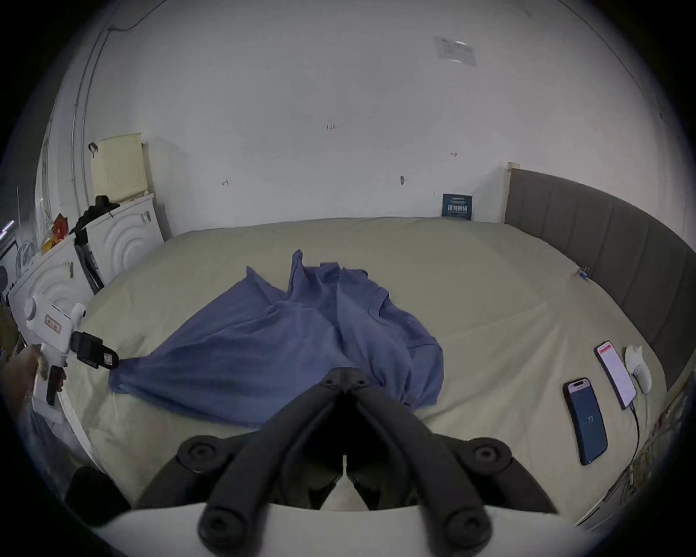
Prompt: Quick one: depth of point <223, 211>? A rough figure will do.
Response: 107 centimeters.

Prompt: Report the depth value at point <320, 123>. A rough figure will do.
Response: 81 centimeters.

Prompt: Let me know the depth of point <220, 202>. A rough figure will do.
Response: 103 centimeters.

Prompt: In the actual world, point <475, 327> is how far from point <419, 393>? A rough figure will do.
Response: 18 centimeters.

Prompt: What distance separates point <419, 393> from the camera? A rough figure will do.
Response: 20 centimeters.

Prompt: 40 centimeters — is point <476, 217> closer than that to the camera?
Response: No.

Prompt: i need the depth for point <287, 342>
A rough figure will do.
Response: 30 centimeters.

